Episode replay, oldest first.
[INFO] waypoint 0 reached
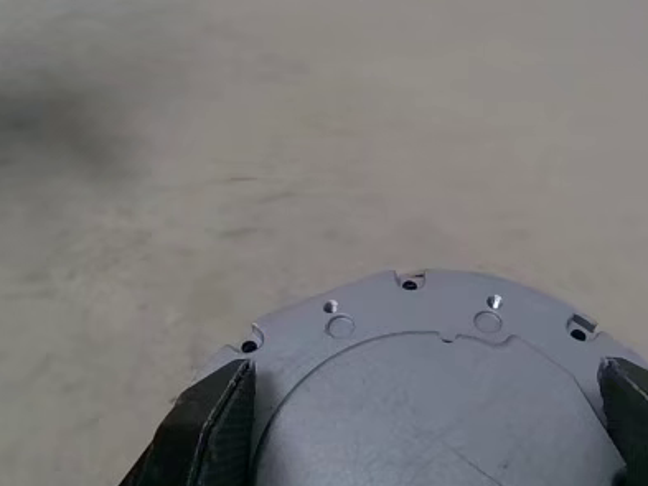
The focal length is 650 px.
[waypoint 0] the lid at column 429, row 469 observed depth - 8.9 cm
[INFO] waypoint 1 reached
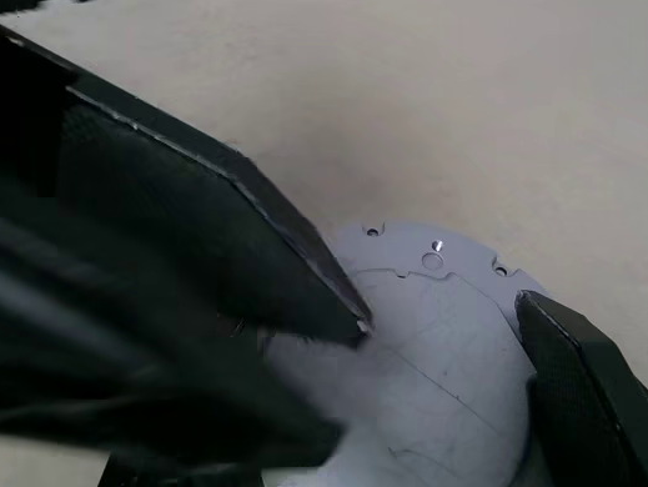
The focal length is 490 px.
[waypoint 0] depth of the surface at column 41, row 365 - 13.4 cm
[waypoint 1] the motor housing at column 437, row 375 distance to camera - 8.8 cm
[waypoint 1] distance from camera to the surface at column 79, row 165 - 6.8 cm
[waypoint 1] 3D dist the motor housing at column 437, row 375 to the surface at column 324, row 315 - 2.4 cm
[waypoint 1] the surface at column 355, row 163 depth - 14.8 cm
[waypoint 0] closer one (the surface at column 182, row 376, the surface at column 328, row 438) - the surface at column 328, row 438
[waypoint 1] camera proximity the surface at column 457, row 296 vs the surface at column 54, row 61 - the surface at column 54, row 61
